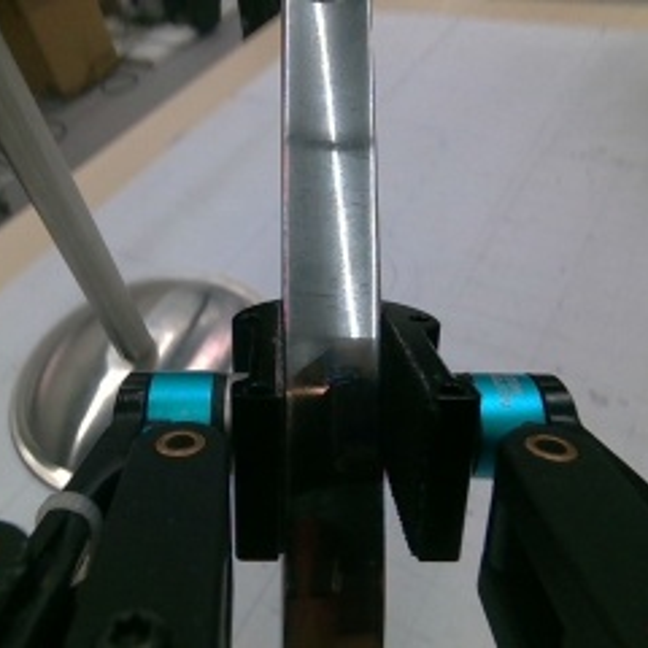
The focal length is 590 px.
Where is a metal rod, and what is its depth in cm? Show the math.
Location: (55, 206)
Opposite edges: (26, 187), (65, 164)
Span in pixels = sqrt((65 - 26)^2 + (187 - 164)^2) = 45 px
Physical span: about 1.7 cm
Depth = focal length * physical span / span in pixels = 590 * 1.7 / 45 = 22.3 cm
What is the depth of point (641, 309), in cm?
29.2
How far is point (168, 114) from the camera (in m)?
0.52
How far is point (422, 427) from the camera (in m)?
0.08
